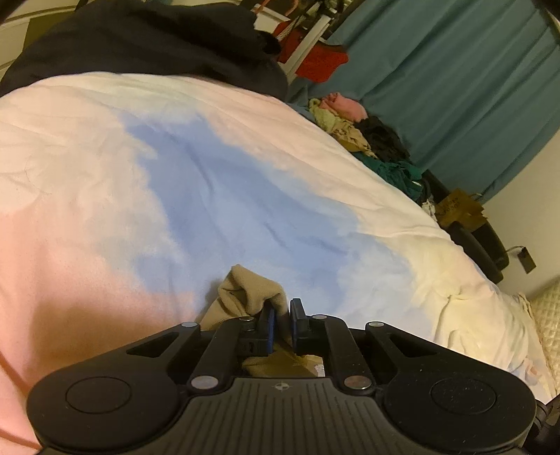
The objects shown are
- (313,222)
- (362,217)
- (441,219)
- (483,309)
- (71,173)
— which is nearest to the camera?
(71,173)

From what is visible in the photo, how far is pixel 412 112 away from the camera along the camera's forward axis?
129.0cm

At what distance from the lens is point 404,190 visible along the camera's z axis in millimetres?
1106

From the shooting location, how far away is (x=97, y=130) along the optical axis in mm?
185

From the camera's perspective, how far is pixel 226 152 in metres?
0.280

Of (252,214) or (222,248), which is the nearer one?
(222,248)

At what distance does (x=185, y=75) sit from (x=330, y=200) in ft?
0.963

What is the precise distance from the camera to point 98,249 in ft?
0.459

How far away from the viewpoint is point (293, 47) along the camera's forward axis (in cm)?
81.1

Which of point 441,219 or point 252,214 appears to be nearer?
point 252,214

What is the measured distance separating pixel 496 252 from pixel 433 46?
134.6cm

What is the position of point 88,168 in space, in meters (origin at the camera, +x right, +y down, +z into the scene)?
(-0.158, -0.062, 0.163)

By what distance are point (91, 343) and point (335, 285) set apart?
214 mm

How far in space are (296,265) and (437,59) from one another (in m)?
1.611

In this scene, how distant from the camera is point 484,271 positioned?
3.751ft

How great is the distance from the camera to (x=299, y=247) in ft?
0.832

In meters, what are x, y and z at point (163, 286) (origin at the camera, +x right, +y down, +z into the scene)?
(-0.077, 0.027, 0.157)
